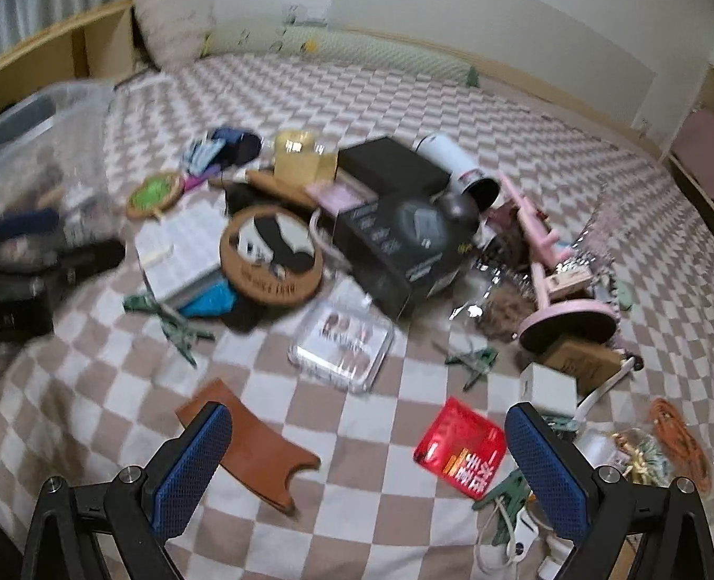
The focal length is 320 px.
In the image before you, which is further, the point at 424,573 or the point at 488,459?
the point at 488,459

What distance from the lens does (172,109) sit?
0.554 metres

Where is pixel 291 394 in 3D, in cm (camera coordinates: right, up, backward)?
(-5.1, -7.9, -23.5)

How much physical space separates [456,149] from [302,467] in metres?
0.419

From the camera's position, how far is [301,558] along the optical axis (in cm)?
15.5

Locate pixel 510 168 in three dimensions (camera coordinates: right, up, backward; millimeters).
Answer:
(272, 222, -508)

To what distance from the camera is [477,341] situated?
0.944 feet

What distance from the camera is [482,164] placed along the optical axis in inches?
19.65

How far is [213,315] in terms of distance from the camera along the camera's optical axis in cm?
27.0

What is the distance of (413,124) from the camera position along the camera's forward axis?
574 millimetres

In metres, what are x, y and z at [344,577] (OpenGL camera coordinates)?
(-0.010, -0.186, -0.149)

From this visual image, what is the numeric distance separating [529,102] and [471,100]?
0.931 feet

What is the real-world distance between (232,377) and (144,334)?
100 mm

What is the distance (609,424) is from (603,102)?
3.903 feet

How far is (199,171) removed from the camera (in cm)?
39.4

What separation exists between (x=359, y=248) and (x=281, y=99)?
523 millimetres

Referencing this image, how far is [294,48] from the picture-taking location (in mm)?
806

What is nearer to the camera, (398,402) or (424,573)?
(424,573)

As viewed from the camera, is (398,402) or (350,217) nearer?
(398,402)

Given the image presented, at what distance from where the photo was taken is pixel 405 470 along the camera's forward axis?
0.204m

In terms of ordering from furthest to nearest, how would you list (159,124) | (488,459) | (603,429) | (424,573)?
(159,124), (603,429), (488,459), (424,573)

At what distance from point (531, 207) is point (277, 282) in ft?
1.017

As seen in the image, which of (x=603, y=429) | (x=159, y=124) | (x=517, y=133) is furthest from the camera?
(x=517, y=133)
